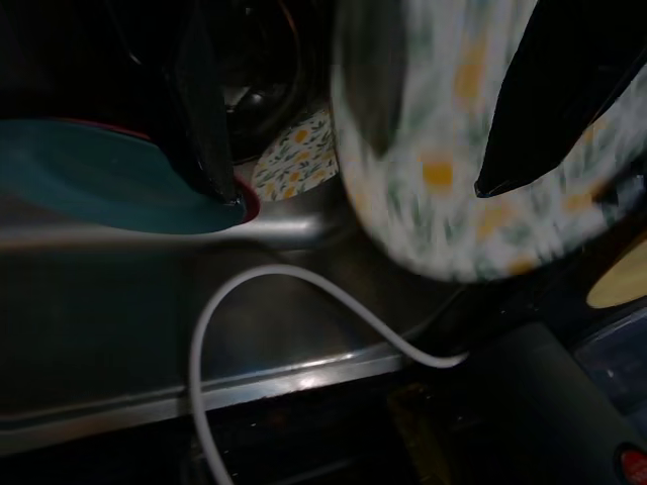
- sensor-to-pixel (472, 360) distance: 13.5 inches
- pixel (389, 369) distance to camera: 14.6 inches
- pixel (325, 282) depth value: 14.3 inches
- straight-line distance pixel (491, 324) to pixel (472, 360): 1.5 inches
